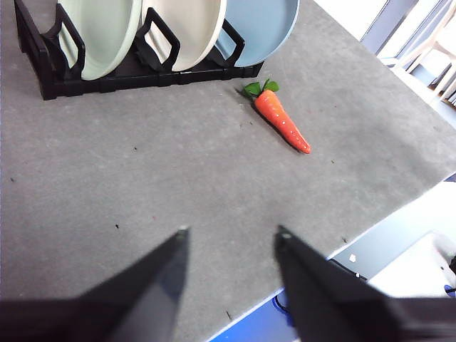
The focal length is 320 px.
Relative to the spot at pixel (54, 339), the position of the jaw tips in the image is higher.
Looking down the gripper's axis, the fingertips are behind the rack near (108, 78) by 39 cm.
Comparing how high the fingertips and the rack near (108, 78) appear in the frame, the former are lower.
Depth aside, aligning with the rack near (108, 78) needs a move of 19 cm to the left and 3 cm up.
